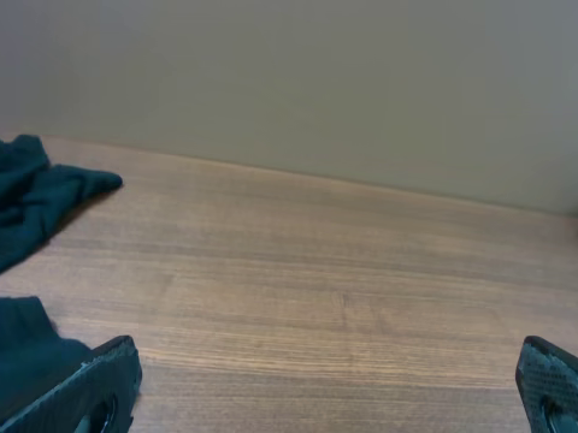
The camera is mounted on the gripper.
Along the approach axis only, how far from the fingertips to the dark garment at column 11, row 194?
approx. 0.289 m
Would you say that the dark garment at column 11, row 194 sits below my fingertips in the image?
nope
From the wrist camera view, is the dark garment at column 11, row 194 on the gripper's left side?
yep
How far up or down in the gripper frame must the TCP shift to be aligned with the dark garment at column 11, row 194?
down 0.078 m
